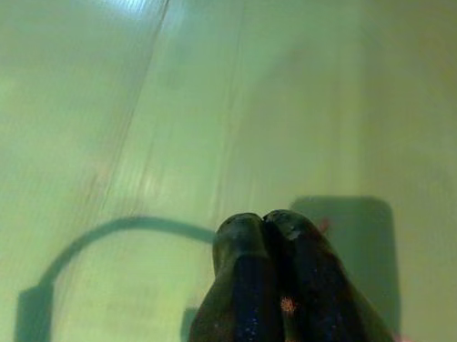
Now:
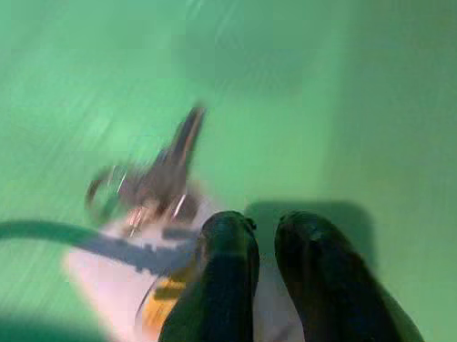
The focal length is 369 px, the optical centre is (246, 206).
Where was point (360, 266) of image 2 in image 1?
on the gripper
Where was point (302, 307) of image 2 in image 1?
on the gripper
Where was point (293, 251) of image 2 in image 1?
on the gripper
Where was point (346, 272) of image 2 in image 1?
on the gripper
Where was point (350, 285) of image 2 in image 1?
on the gripper
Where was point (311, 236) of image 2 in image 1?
on the gripper
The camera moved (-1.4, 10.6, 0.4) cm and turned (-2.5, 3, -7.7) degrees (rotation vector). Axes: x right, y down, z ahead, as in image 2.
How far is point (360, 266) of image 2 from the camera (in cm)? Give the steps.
Match in image 1: it moves with the camera, so can't triangulate
Depth by eye ≈ 7.5 cm
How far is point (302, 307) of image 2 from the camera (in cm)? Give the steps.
Match in image 1: it moves with the camera, so can't triangulate
Depth by eye ≈ 8.6 cm
